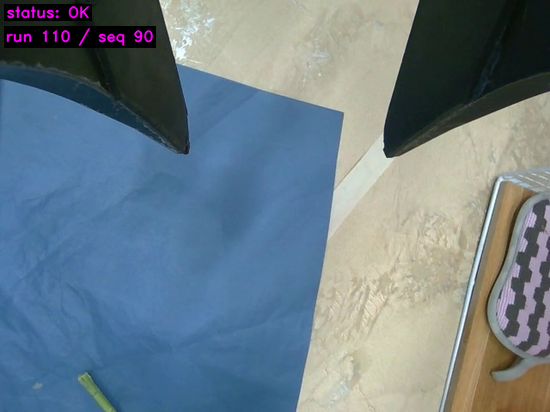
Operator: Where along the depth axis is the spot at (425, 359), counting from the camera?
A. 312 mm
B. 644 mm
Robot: A.
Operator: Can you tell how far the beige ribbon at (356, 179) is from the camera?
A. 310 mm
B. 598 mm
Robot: A.
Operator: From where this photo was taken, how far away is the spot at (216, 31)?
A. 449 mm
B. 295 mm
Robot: B.
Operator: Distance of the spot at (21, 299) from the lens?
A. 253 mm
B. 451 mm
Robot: A.
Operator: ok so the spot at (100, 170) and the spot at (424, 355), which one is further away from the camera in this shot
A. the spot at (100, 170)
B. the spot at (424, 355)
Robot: B.
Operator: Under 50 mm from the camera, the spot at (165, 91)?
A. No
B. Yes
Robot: A.
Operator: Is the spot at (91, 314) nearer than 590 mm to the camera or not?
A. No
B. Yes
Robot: B.
